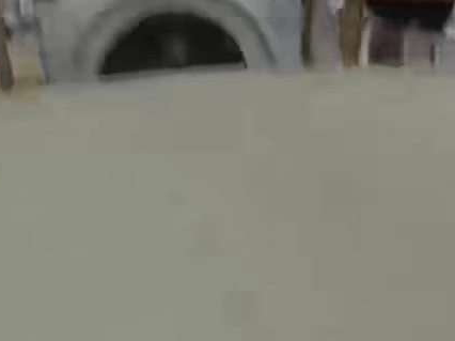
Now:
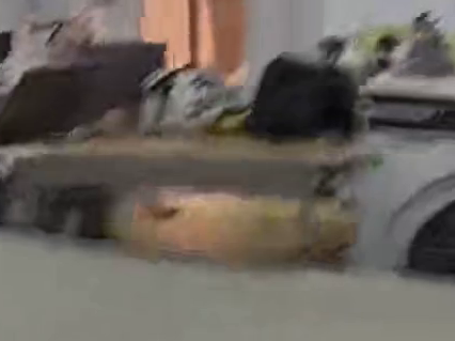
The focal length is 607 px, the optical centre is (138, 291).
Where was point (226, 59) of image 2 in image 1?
out of view
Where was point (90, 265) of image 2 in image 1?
out of view
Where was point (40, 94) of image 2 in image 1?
out of view
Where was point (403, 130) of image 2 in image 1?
out of view
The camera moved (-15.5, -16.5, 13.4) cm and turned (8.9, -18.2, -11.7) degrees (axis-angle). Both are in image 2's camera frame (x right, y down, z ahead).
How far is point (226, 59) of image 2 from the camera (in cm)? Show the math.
Same point in image 1: out of view, so can't triangulate
Estimated depth ≈ 597.3 cm
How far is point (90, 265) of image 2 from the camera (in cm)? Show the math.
Same point in image 1: out of view, so can't triangulate
Estimated depth ≈ 106.1 cm
